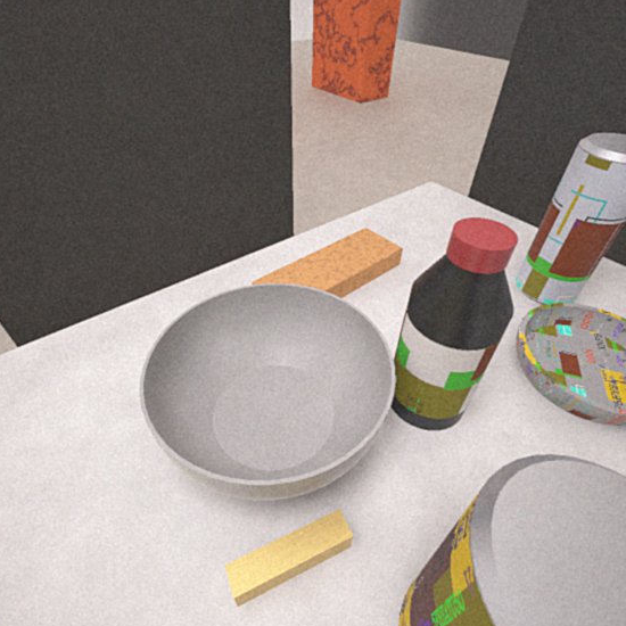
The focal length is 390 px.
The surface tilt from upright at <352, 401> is 49 degrees.
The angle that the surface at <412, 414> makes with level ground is 90 degrees.
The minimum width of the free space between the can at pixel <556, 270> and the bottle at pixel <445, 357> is 13 cm.
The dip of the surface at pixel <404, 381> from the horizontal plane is 90 degrees.
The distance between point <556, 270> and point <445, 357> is 19 cm.
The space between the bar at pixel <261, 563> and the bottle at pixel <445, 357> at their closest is 8 cm.
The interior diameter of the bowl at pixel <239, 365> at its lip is 14 cm.
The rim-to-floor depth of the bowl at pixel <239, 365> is 5 cm.
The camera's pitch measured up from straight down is 47 degrees.
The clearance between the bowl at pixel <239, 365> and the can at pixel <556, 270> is 18 cm.
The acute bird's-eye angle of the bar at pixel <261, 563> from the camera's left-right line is 25 degrees.
